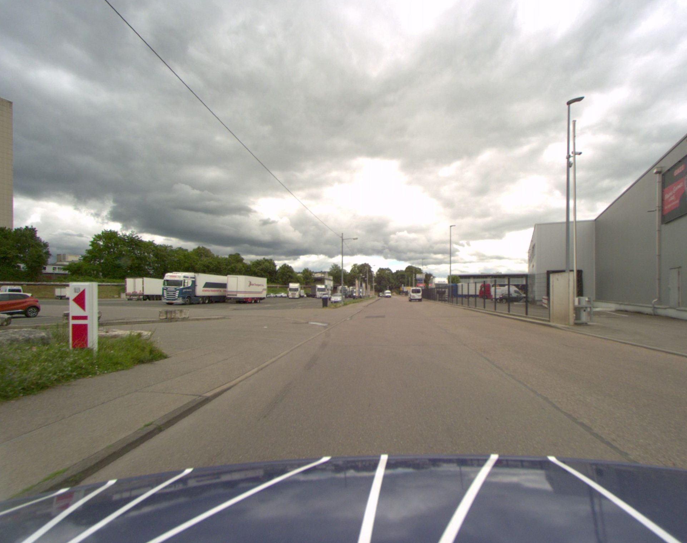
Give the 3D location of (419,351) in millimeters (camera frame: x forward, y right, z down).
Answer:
(8523, 2111, 2173)

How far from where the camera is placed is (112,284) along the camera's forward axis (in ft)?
285

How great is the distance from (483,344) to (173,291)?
3967 centimetres

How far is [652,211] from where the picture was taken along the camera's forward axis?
17.9 metres

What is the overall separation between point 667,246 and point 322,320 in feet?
67.4

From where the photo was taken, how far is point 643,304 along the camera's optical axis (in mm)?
19774

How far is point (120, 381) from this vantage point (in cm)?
608

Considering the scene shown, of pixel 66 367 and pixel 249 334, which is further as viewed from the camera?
pixel 249 334

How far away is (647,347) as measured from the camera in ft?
25.0

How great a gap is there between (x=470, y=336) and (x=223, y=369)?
311 inches

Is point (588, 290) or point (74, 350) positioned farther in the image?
point (588, 290)

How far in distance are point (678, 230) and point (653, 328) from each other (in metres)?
8.07

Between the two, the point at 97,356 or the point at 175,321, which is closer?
the point at 97,356

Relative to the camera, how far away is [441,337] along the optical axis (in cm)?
1120

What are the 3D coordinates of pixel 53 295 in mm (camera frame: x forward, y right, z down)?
(75079, -58279, 5356)

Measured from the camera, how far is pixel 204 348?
1006cm

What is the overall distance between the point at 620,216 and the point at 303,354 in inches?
1199

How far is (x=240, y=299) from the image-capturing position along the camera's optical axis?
48.4 m

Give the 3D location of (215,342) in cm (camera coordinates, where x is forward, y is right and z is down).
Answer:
(1114, -403, 234)

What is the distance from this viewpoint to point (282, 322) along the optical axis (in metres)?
18.0

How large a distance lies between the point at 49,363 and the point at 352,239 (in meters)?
33.1

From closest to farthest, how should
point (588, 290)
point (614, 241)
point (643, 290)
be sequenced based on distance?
point (643, 290) < point (614, 241) < point (588, 290)

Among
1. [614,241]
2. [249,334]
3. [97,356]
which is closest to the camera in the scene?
[97,356]
